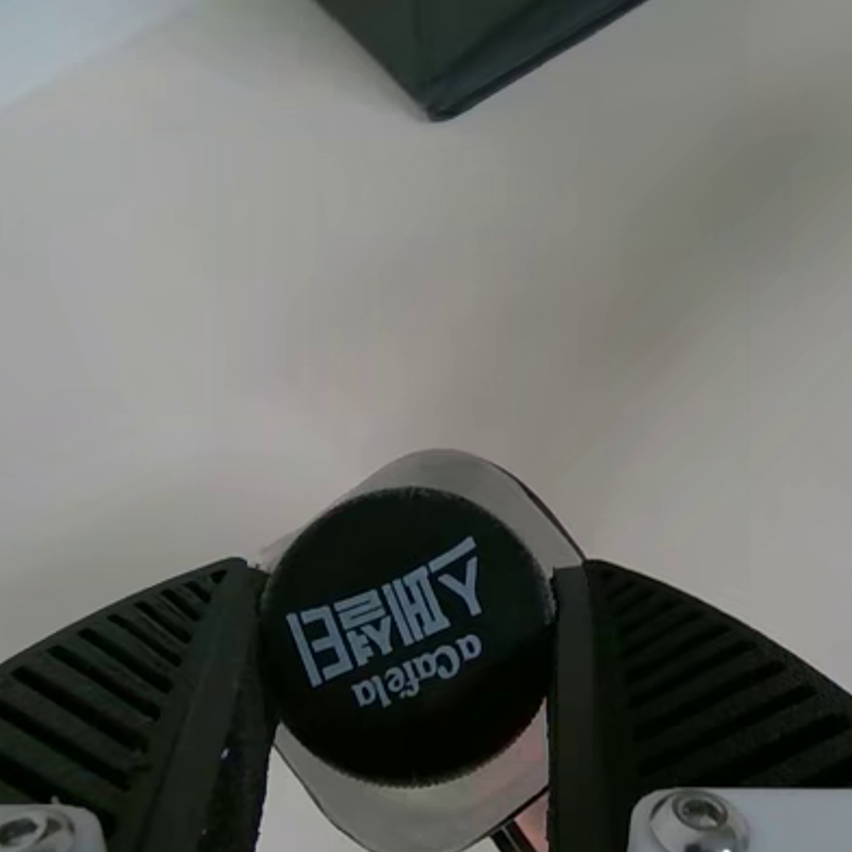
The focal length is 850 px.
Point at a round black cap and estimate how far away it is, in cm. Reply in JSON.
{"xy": [408, 605], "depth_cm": 11.1}
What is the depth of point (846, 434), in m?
0.342
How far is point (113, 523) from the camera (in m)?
0.334
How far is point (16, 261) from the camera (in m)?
0.374
